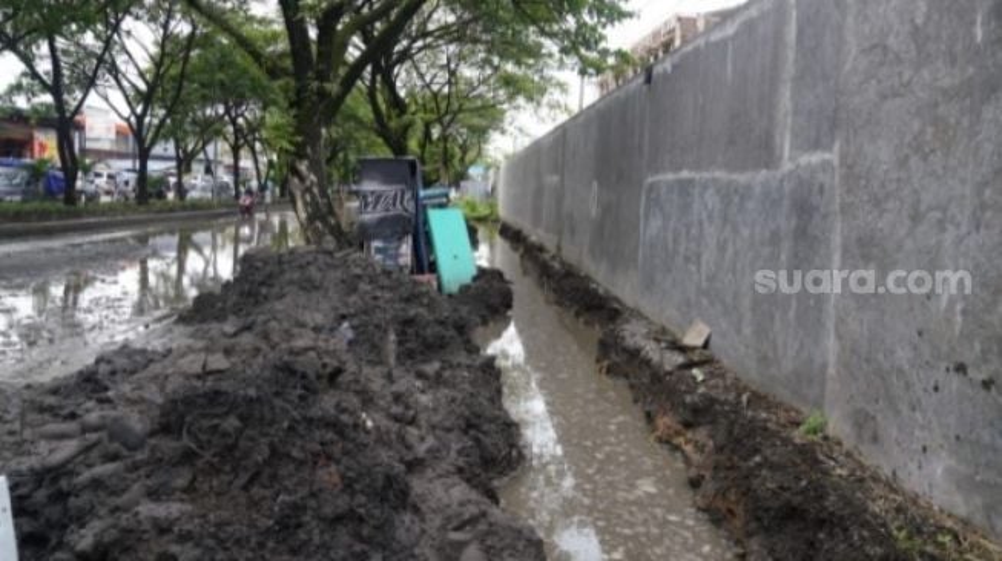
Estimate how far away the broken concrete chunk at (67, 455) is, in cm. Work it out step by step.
Opposite edges: (43, 468), (99, 437)
Real span ≈ 27.4 cm
Span in pixels = √((99 − 43)² + (468 − 437)²) = 64 px
Focal length ≈ 850 px
Distance = focal length × real span ÷ span in pixels = 850 × 27.4 ÷ 64 = 363.9 cm
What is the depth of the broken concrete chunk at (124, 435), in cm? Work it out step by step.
Opposite edges: (106, 432), (147, 432)
Real span ≈ 17.8 cm
Span in pixels = 147 − 106 = 41 px
Distance = focal length × real span ÷ span in pixels = 850 × 17.8 ÷ 41 = 369.0 cm
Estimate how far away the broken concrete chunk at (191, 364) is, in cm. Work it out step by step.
Opposite edges: (176, 362), (205, 362)
Real span ≈ 16.4 cm
Span in pixels = 205 − 176 = 29 px
Distance = focal length × real span ÷ span in pixels = 850 × 16.4 ÷ 29 = 480.7 cm
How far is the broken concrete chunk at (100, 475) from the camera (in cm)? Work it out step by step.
Opposite edges: (74, 482), (125, 463)
Real span ≈ 22.3 cm
Span in pixels = √((125 − 74)² + (482 − 463)²) = 54 px
Distance = focal length × real span ÷ span in pixels = 850 × 22.3 ÷ 54 = 351.0 cm
